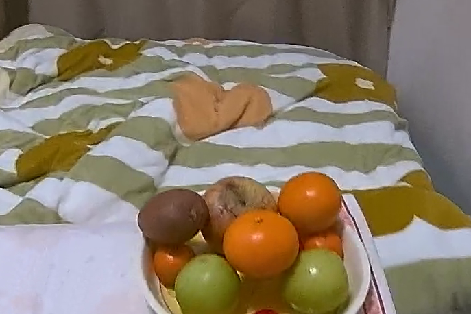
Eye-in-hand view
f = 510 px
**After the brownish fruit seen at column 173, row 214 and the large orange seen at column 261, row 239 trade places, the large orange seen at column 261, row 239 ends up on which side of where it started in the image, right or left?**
left

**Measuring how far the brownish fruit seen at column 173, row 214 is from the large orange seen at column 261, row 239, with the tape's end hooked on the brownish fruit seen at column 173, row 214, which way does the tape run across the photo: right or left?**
right

